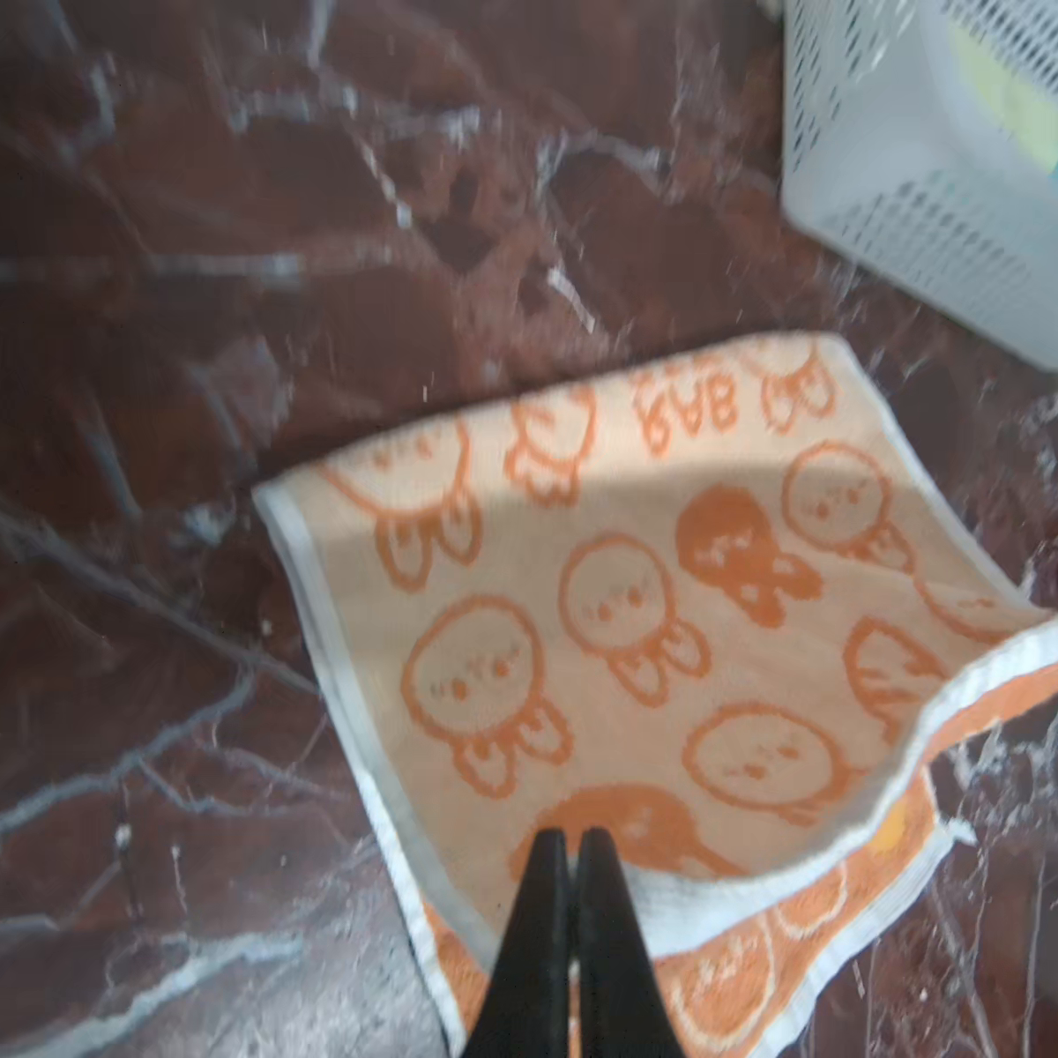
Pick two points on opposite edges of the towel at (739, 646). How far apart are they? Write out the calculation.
Physical size ≈ 26.1 cm
Edge pixels: (639, 368), (851, 955)
Apparent size = √((851 - 639)² + (955 - 368)²) = 624 px
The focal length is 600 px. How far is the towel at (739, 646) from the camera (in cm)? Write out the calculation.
Distance = focal length · physical size / apparent size = 600 · 26.1 / 624 = 25.1 cm
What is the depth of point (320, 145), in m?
0.20
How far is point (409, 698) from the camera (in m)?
0.19
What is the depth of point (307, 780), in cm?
17.6
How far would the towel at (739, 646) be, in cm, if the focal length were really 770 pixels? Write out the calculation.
Distance = focal length · physical size / apparent size = 770 · 26.1 / 624 = 32.2 cm
